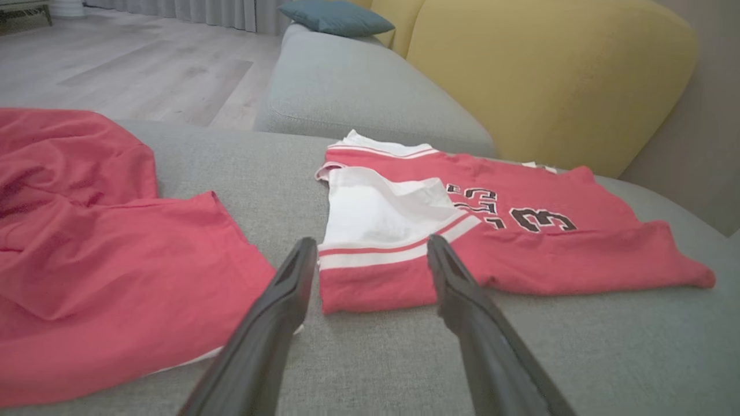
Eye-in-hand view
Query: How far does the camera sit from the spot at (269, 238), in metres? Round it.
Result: It's 0.22 m away.
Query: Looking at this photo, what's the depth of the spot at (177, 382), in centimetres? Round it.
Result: Somewhere near 14 cm.
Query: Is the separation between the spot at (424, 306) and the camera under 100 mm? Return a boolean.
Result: false
